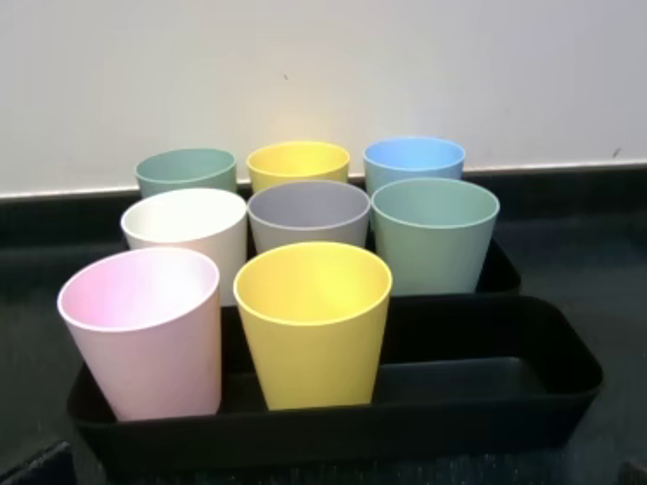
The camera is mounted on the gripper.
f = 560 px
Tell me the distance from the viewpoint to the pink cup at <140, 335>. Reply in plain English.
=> 243 mm.
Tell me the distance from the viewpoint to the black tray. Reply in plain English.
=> 330 mm.
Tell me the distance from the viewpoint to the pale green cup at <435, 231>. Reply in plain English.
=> 313 mm.
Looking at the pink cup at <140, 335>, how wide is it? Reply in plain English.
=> Just about 68 mm.
